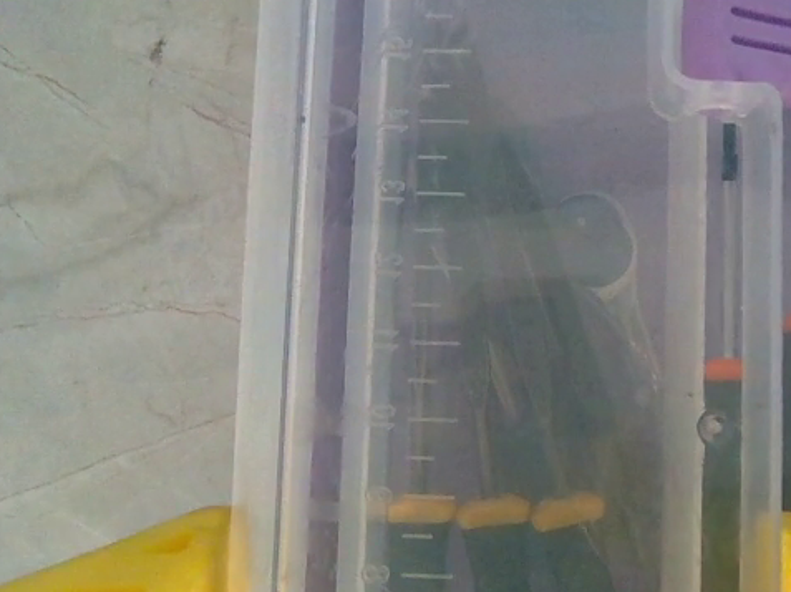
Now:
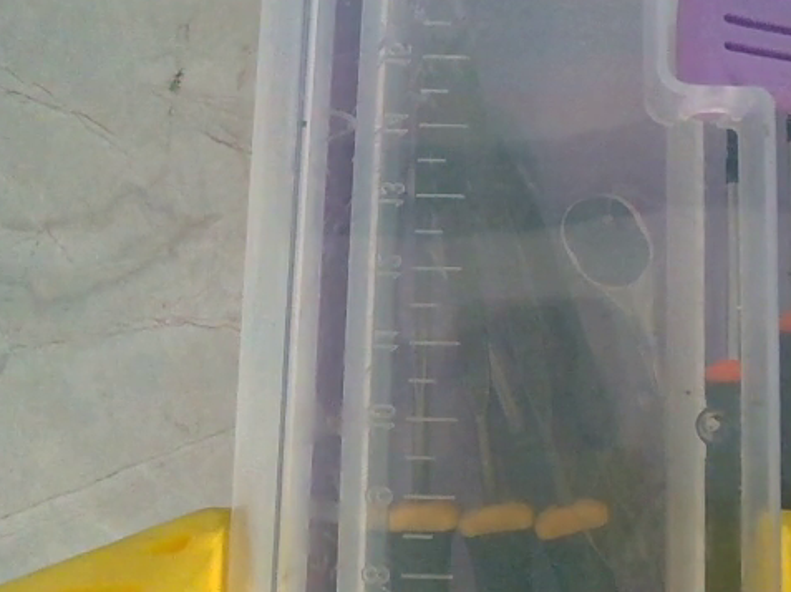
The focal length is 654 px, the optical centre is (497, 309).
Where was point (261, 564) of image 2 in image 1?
moved
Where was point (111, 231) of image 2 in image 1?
[85, 208]
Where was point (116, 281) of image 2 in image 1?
[91, 261]
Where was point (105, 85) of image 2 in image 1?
[75, 49]
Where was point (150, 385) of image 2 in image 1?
[129, 373]
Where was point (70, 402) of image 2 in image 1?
[38, 390]
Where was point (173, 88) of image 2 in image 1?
[154, 57]
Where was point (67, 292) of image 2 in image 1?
[33, 273]
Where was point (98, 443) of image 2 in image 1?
[71, 434]
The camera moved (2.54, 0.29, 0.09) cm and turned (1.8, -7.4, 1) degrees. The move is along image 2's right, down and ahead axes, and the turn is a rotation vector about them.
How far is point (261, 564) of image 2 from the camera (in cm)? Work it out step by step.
Match in image 1: it moved, so can't triangulate
Depth ≈ 9.3 cm
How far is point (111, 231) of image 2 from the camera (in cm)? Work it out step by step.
Match in image 1: (85, 208)
Lens distortion: small
With the camera's turn undone = (85, 208) rotated by (-1.8, 7.4, -1) degrees = (195, 241)
Disparity in x = 195 - 111 = 84 px
Pixels from centre = 195 - 497 = -302 px
Depth = (focal length * move right - pixels from centre * move ahead) / disparity = (654 * 2.54 - (-302) * 0.09) / 84 = (1661.16 - (-27.18)) / 84 = 1688.34 / 84 = 20.1 cm
